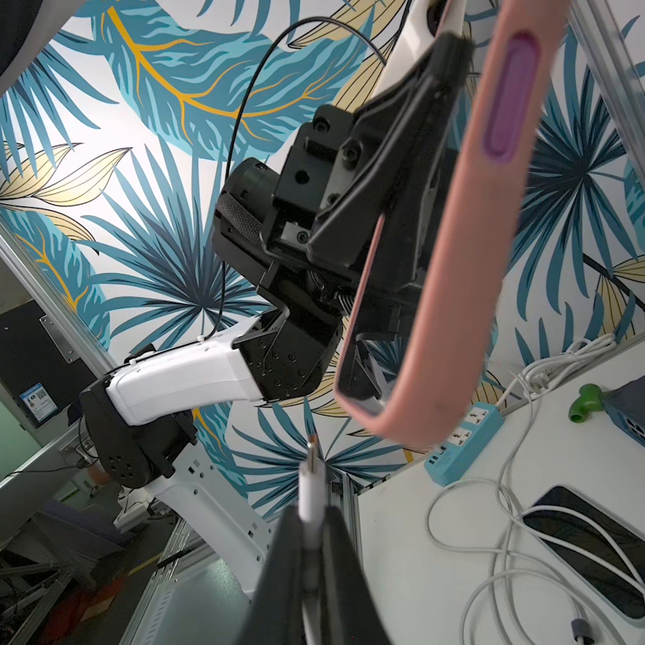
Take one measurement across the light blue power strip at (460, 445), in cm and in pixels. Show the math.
True span: about 16.5 cm
Edges: (433, 481), (492, 405)
Apparent span = sqrt((492 - 433)^2 + (481 - 405)^2) = 96 px
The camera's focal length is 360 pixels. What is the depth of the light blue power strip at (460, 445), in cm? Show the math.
Distance = focal length * true span / apparent span = 360 * 16.5 / 96 = 61.9 cm
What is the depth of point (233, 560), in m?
0.44
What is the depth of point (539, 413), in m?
0.61
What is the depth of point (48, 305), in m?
0.72
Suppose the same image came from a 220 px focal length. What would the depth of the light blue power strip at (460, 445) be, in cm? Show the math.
Distance = focal length * true span / apparent span = 220 * 16.5 / 96 = 37.8 cm
